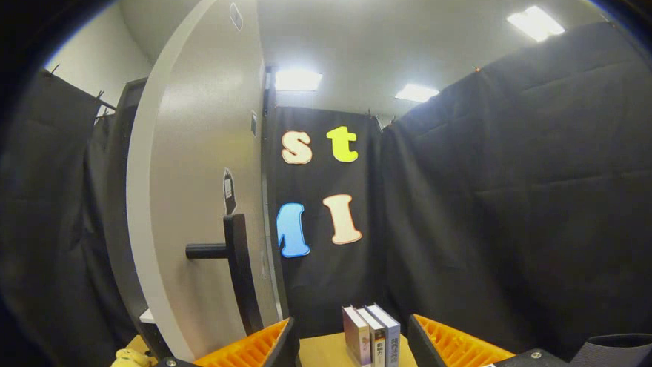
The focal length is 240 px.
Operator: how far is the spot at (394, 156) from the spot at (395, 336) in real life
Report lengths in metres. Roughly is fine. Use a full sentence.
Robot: The segment joining the spot at (395, 336) and the spot at (394, 156) has a length of 0.95 metres.
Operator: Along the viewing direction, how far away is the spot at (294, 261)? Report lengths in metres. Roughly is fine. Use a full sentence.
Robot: The camera is separated from the spot at (294, 261) by 1.07 metres.
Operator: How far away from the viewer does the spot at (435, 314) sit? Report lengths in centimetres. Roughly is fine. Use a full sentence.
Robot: The spot at (435, 314) lies at roughly 75 centimetres from the camera.
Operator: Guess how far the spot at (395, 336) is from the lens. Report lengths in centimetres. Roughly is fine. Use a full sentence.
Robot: The camera is separated from the spot at (395, 336) by 44 centimetres.
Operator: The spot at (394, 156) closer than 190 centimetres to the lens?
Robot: Yes
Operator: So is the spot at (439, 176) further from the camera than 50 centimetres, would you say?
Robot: Yes
